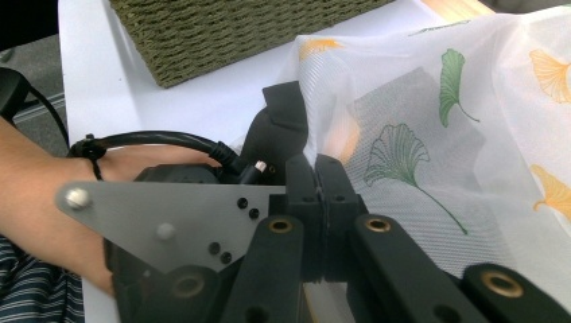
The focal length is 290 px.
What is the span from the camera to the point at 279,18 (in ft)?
1.161

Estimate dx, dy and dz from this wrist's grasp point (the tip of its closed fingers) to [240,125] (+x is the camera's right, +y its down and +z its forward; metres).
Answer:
(-0.058, -0.045, 0.209)

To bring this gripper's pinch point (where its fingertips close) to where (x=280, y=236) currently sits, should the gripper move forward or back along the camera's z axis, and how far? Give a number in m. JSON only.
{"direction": "back", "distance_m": 0.043}

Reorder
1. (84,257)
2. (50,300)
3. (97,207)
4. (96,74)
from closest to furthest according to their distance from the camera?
(97,207), (84,257), (50,300), (96,74)

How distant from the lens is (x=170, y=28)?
0.304m

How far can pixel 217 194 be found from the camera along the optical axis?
12.3 cm

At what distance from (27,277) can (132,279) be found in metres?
0.236

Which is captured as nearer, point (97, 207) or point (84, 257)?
point (97, 207)

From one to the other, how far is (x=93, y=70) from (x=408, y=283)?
458 mm

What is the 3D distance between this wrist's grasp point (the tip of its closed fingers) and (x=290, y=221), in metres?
0.038

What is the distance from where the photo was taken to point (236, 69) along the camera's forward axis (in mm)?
368

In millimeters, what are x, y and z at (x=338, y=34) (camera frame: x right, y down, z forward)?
(72, -171, 393)

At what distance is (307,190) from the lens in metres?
0.090

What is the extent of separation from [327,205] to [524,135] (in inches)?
10.09

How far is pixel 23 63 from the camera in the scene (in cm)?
151.7

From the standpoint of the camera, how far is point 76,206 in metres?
0.089

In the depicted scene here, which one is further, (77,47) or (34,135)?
(34,135)

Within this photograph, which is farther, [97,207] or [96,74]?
[96,74]

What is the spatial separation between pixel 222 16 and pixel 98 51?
0.692 feet

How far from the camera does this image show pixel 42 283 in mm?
289

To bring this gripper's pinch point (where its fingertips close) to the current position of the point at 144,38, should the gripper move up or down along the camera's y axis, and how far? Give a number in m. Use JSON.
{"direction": "up", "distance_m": 0.133}

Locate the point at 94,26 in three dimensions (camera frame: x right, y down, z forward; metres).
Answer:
(-0.286, -0.203, 0.437)

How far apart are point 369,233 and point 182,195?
7.4 cm

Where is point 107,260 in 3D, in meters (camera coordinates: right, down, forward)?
(-0.096, 0.054, 0.157)

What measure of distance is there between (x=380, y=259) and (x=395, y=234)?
0.036ft

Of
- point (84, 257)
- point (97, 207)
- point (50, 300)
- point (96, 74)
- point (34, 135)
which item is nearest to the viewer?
point (97, 207)

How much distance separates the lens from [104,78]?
379 millimetres
